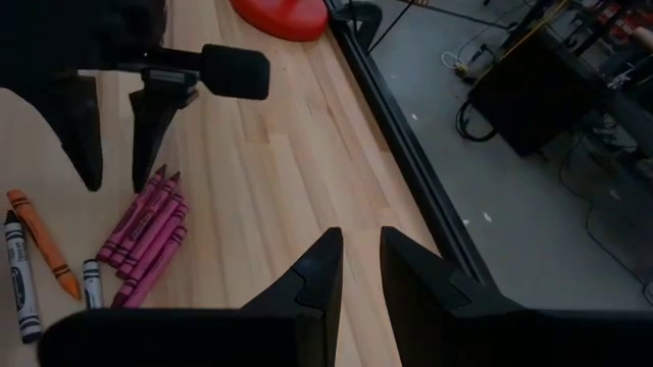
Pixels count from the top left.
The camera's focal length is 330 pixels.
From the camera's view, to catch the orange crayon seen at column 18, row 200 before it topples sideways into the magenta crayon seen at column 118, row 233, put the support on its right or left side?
right
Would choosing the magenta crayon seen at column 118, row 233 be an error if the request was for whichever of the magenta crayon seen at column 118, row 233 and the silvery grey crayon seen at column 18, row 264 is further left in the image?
yes
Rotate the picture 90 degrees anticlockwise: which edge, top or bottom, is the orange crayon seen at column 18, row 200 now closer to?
bottom
